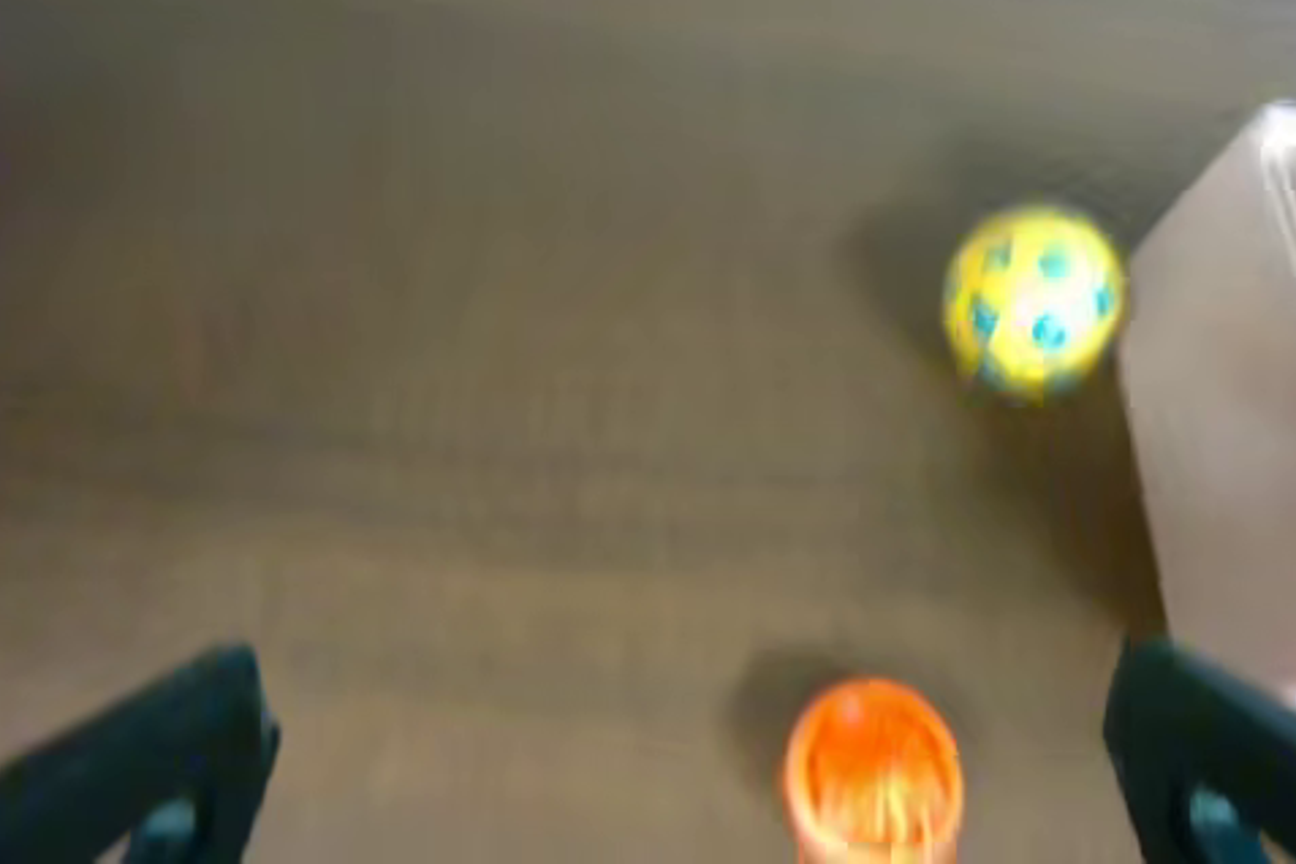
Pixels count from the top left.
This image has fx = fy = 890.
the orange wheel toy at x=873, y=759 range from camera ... 26.0 cm
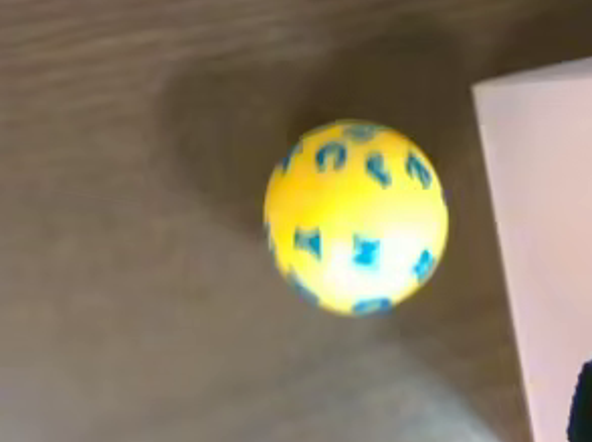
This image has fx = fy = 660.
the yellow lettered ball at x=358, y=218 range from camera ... 20.6 cm
